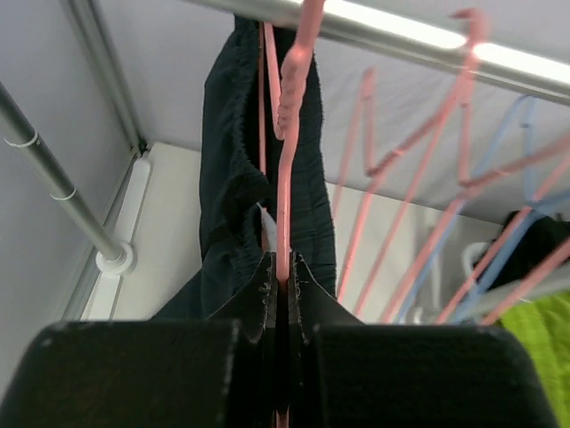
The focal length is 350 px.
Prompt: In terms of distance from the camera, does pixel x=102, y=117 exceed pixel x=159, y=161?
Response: nope

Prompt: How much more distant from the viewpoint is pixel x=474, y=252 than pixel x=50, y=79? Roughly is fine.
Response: Roughly 162 mm farther from the camera.

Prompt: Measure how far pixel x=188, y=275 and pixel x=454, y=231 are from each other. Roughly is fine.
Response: approx 523 mm

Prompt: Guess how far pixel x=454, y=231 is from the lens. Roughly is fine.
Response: About 698 mm from the camera.

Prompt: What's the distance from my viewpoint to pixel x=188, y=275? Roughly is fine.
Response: Estimated at 572 mm.

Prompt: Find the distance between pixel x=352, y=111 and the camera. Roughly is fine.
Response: The camera is 526 mm from pixel x=352, y=111.

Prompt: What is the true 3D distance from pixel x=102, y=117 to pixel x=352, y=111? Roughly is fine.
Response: Approximately 393 mm.

